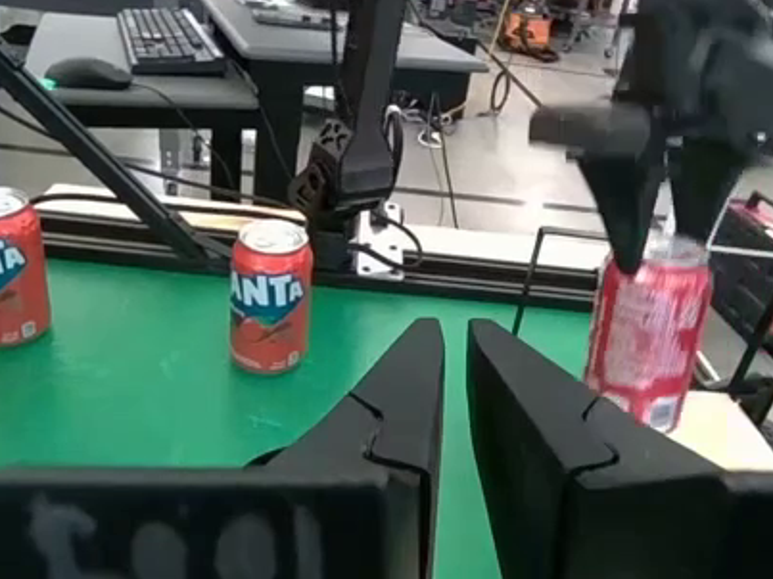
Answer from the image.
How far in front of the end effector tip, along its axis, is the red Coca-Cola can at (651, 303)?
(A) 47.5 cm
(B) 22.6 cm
(B) 22.6 cm

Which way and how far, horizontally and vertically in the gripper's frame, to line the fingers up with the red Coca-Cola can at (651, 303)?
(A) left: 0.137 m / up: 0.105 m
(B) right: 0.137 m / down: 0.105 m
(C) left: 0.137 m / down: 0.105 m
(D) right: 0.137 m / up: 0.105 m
(B) right: 0.137 m / down: 0.105 m

